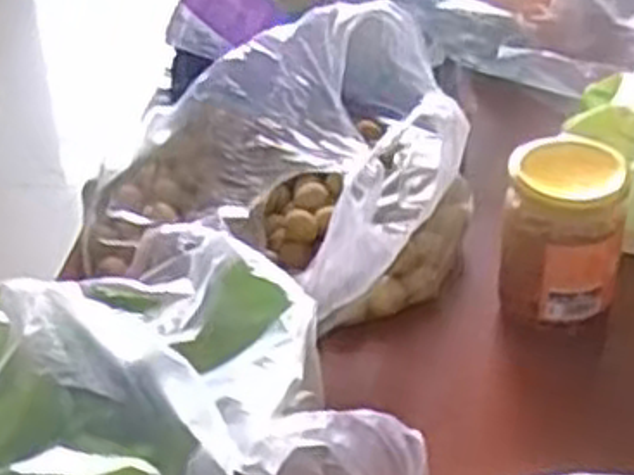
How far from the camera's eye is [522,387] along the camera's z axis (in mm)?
741

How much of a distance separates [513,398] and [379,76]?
0.868 ft

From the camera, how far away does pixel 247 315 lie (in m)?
0.59

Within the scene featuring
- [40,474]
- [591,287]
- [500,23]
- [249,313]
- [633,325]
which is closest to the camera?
[40,474]

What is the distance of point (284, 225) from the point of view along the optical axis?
761 millimetres

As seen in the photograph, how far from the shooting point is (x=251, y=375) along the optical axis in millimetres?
546

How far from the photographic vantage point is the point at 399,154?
2.493 feet

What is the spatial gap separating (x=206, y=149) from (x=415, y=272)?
7.48 inches

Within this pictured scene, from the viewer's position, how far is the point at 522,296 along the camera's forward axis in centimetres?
70.8

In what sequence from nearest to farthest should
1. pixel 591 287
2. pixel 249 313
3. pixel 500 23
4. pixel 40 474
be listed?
pixel 40 474 → pixel 249 313 → pixel 591 287 → pixel 500 23

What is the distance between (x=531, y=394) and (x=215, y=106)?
30.2cm

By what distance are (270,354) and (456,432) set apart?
0.493 feet

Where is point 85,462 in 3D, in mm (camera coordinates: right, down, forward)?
(-105, 102, 503)

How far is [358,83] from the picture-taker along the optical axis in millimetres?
835

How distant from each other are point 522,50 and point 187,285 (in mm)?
382

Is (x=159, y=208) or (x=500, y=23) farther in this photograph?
(x=500, y=23)

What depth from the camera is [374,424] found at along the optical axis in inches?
19.67

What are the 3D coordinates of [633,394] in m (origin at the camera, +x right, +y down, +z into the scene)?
(0.217, 0.108, 0.761)

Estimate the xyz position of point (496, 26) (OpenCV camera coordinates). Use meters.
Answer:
(0.148, -0.174, 0.928)

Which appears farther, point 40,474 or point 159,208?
point 159,208

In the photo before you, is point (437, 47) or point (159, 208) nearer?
point (159, 208)

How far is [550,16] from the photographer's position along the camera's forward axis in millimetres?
931
